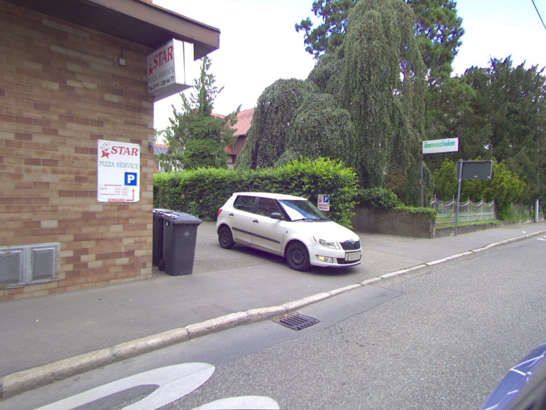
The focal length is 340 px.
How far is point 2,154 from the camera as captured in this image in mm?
4066

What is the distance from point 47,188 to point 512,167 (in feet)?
93.1

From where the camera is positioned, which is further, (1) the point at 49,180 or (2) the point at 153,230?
(2) the point at 153,230

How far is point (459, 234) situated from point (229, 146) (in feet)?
89.5

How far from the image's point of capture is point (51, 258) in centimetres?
453

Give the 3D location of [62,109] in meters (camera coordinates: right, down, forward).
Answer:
(-2.93, -1.28, 4.51)

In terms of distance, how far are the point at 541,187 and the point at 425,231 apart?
18.7m

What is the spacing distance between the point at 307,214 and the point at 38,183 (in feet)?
18.3

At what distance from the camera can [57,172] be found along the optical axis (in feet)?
15.0

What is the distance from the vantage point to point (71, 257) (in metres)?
4.66

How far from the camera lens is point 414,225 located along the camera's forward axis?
1426 centimetres

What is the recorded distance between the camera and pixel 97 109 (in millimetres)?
4859

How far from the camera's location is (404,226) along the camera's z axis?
1446 cm

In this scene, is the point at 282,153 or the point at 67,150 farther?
the point at 282,153

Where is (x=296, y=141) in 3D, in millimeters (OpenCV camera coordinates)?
(854, -2260, 12715)

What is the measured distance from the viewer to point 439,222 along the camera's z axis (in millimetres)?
14669

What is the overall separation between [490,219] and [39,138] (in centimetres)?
2145

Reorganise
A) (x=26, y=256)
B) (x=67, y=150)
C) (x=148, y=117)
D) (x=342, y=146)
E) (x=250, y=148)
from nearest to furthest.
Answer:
(x=26, y=256) < (x=67, y=150) < (x=148, y=117) < (x=342, y=146) < (x=250, y=148)

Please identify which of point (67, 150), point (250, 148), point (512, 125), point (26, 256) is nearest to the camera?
point (26, 256)

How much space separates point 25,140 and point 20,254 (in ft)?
4.73

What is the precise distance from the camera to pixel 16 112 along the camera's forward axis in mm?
4146

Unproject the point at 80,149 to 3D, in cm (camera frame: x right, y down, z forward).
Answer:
(-278, -76, 470)

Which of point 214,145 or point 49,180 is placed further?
point 214,145
